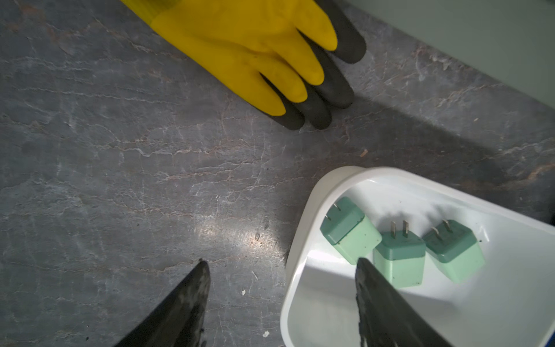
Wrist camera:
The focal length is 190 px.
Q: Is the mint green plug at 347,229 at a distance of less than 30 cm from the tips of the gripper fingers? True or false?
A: True.
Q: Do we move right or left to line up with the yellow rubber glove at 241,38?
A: In this image, the yellow rubber glove at 241,38 sits on the gripper's left.
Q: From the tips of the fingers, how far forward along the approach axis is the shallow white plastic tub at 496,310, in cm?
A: The approach depth from the fingertips to the shallow white plastic tub at 496,310 is about 5.4 cm.
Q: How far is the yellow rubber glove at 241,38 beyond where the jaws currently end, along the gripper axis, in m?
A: Only counting the approach direction, the yellow rubber glove at 241,38 is forward of the fingertip plane by 0.115 m.
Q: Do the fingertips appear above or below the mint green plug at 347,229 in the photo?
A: In the photo, the fingertips are below the mint green plug at 347,229.
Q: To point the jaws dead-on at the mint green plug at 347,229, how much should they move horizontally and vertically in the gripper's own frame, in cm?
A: To line the gripper up with the mint green plug at 347,229 in its own frame, it should move 6.3 cm to the right and 3.8 cm down.
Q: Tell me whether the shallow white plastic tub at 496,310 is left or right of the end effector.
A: To reach the shallow white plastic tub at 496,310, the hand has to go right.
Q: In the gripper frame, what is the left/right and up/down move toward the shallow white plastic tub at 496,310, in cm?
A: To line the gripper up with the shallow white plastic tub at 496,310 in its own frame, it should move 22.3 cm to the right and 12.3 cm down.
